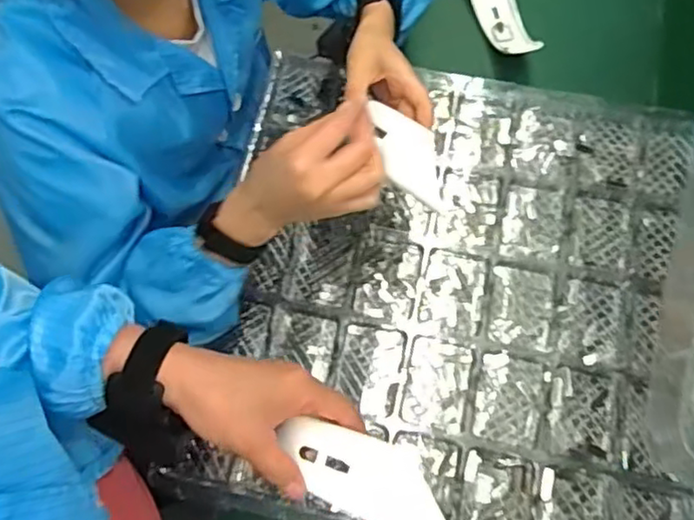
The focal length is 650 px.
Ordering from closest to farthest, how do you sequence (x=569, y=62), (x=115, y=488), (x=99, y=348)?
(x=99, y=348), (x=115, y=488), (x=569, y=62)

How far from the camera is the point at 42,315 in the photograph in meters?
0.397

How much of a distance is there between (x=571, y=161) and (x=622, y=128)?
0.232 ft

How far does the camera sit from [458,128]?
730 millimetres

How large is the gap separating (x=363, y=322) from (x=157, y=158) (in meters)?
0.263

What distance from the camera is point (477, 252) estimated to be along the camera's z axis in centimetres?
69.7

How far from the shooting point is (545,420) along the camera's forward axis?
2.118 feet

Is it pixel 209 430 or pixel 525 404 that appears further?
pixel 525 404

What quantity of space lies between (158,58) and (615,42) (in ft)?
2.115

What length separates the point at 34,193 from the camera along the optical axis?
536mm

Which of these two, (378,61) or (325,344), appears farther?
(325,344)

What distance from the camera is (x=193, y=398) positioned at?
1.338 feet

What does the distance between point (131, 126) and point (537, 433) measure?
0.477m

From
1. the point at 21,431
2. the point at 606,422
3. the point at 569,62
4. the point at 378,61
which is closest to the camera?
the point at 21,431

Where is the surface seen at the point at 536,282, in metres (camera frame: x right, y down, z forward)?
(0.200, 0.023, 0.683)

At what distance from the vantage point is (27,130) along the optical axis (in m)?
0.495

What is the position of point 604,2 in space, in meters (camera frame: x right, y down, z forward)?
(0.361, -0.362, 0.873)

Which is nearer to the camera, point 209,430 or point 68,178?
point 209,430

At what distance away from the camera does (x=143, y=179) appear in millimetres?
589

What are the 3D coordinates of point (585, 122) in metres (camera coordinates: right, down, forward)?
(0.273, -0.157, 0.723)

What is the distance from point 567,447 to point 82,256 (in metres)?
0.486

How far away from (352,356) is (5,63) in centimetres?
41.4

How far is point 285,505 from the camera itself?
62.4 cm
